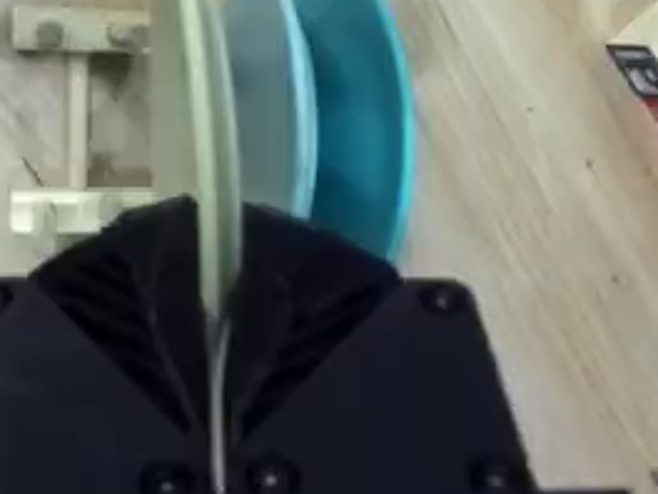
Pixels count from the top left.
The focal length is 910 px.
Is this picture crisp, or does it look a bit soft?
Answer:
It looks rather soft and blurry, with little fine detail.
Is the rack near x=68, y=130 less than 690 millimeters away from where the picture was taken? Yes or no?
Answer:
Yes.
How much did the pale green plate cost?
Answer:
The photo can't tell us what the plate cost.
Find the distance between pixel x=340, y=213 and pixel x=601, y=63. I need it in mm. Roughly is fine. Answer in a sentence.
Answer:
The estimated distance from pixel x=601, y=63 to pixel x=340, y=213 is 173 millimeters.
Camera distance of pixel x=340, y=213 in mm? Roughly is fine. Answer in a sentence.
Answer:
The estimated depth of pixel x=340, y=213 from the camera is 283 millimeters.
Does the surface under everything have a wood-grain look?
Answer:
Yes, it has a light wood-grain look.
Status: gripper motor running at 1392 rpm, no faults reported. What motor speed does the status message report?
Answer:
The status message reports a motor speed of 1392 rpm.
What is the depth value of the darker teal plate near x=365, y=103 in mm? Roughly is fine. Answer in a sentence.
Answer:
The darker teal plate near x=365, y=103 sits 269 millimeters from the camera.
